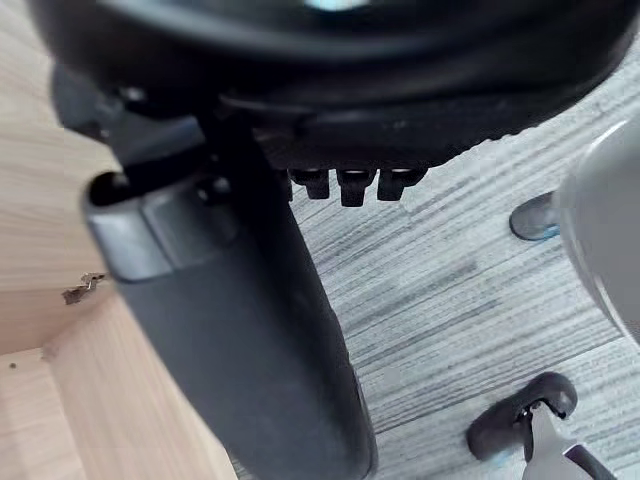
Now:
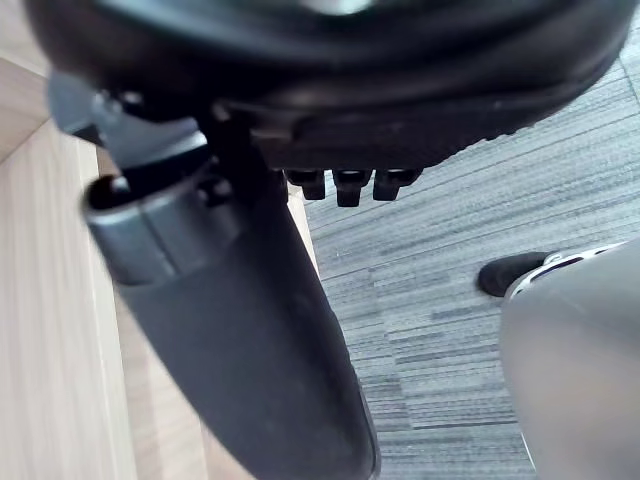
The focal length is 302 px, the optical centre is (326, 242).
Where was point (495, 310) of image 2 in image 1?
hidden
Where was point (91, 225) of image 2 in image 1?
on the gripper
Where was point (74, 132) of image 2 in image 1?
on the gripper
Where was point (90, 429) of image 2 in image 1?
out of view
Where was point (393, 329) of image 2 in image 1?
hidden
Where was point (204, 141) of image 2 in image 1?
moved
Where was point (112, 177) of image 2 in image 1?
on the gripper
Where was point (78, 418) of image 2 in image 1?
out of view
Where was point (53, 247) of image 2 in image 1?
out of view
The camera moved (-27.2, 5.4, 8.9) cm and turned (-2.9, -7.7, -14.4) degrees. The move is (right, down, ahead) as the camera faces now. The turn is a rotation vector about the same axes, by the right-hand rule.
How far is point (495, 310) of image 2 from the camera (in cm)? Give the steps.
Match in image 1: hidden, so can't triangulate
Depth ~ 54.0 cm
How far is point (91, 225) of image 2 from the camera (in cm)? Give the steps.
Match in image 1: it moves with the camera, so can't triangulate
Depth ~ 4.8 cm
